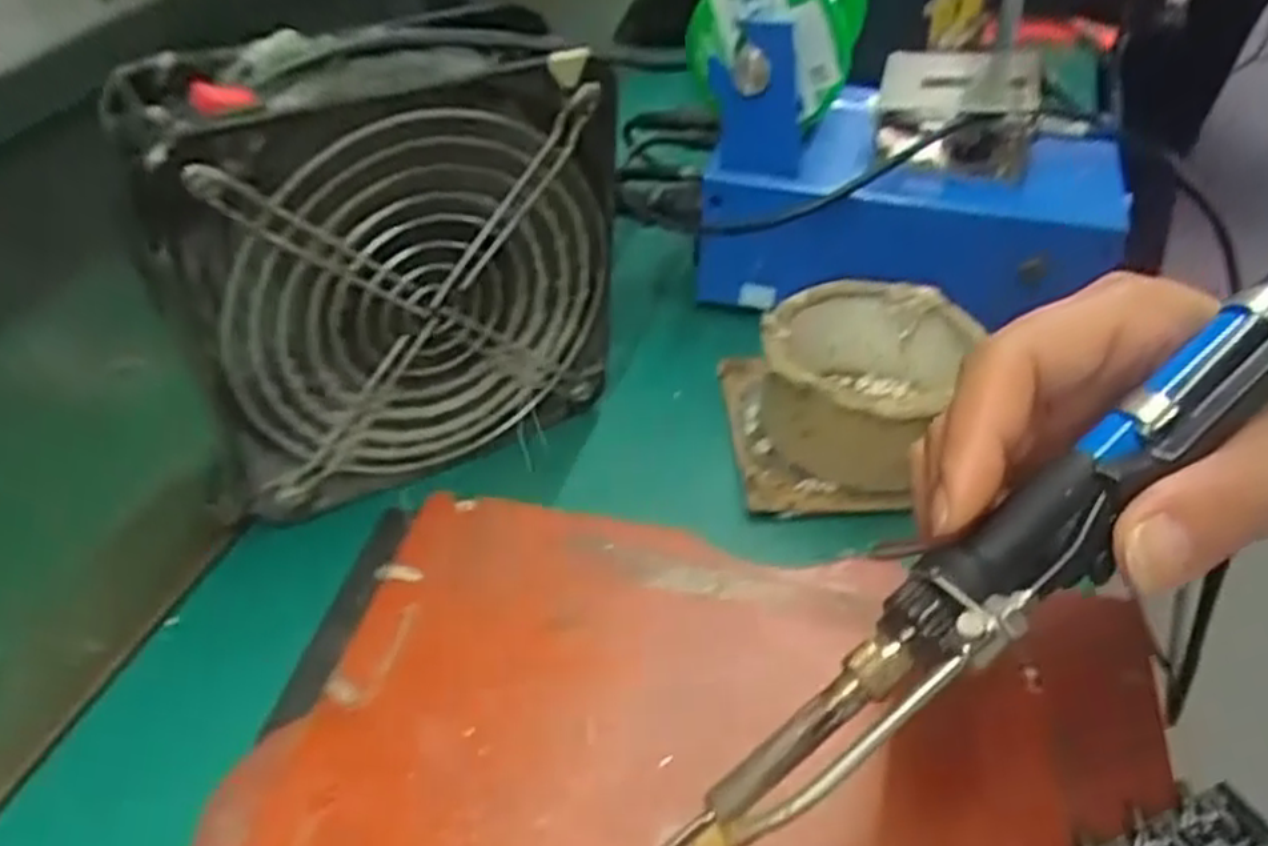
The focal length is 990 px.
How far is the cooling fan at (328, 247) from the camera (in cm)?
34.8
